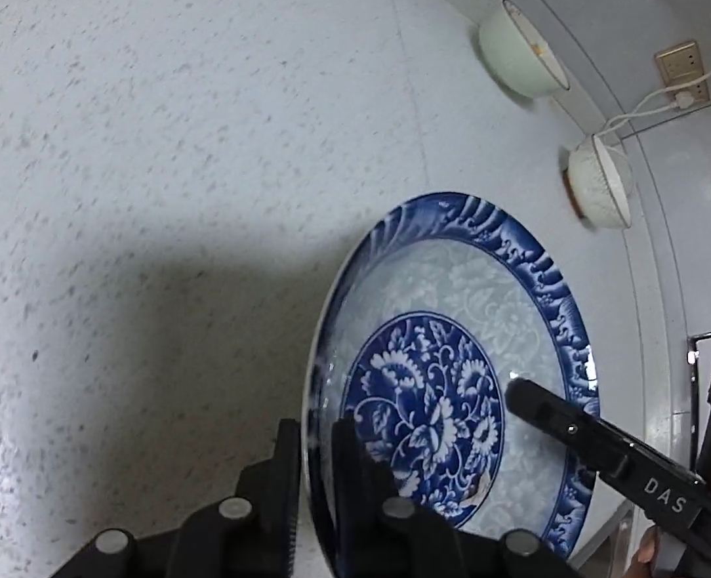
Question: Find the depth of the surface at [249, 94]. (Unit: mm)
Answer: 162

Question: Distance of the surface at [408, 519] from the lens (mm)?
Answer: 70

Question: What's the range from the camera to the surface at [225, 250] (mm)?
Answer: 139

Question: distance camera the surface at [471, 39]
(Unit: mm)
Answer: 352

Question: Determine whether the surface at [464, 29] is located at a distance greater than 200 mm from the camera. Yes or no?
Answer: Yes

